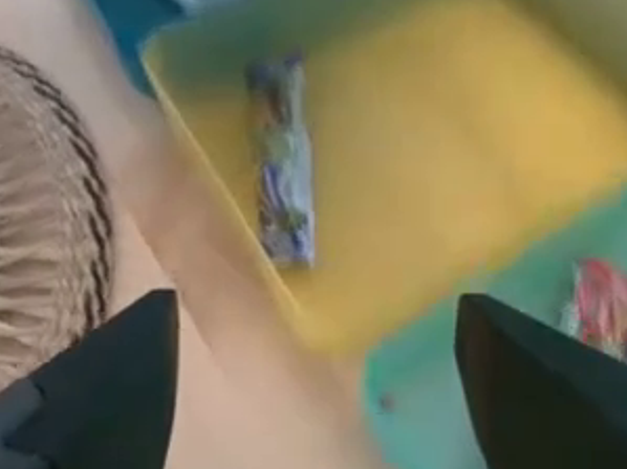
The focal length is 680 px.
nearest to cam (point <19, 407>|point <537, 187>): point <19, 407>
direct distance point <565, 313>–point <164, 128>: 9.4 inches
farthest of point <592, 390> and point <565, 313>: point <565, 313>
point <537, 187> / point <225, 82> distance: 7.4 inches
